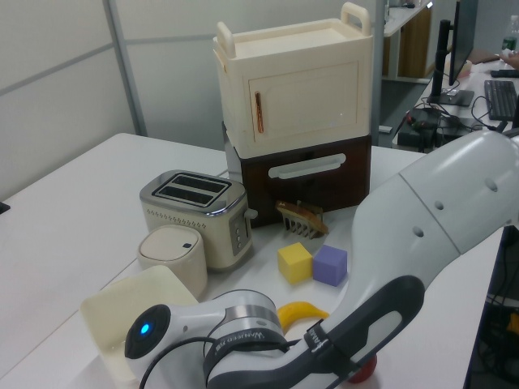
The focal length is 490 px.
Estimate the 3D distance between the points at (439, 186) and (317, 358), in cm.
20.5
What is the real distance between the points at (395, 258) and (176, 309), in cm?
25.0
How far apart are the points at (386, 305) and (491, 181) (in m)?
0.16
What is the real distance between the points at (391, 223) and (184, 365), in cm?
27.4
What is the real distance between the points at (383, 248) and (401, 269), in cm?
2.6
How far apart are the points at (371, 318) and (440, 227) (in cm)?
11.2
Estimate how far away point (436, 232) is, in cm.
48.6
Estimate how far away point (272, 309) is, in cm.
58.4
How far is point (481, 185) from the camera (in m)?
0.48
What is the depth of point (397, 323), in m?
0.48
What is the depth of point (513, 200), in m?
0.48
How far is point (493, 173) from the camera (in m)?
0.48
